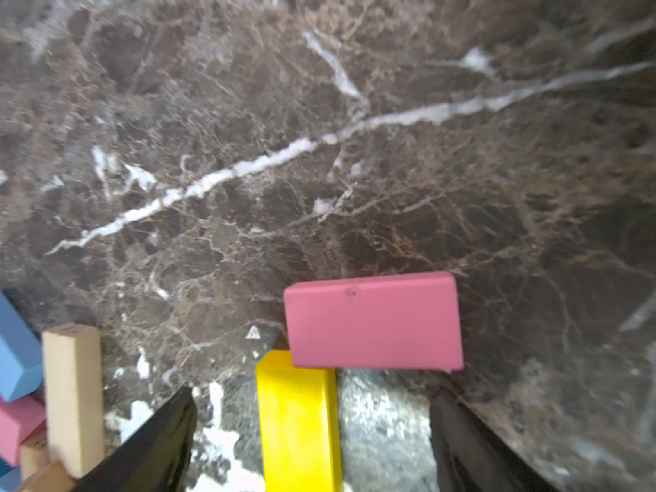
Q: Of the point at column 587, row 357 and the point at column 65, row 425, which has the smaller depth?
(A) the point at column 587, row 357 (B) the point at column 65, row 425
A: (A) the point at column 587, row 357
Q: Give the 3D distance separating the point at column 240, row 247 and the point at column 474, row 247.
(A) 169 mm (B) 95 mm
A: (B) 95 mm
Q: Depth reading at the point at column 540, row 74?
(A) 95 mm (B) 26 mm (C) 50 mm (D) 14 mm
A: (A) 95 mm
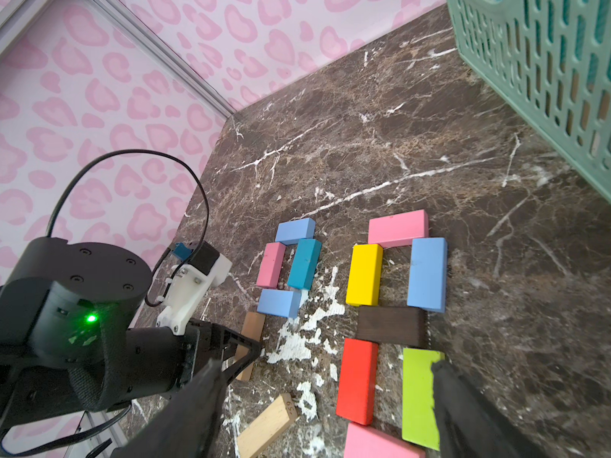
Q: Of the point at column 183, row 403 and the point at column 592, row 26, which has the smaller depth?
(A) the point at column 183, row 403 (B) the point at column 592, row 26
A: (A) the point at column 183, row 403
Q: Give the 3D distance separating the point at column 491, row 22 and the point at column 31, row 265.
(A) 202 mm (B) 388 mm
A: (B) 388 mm
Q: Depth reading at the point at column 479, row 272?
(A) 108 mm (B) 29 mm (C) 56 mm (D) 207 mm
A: (D) 207 mm
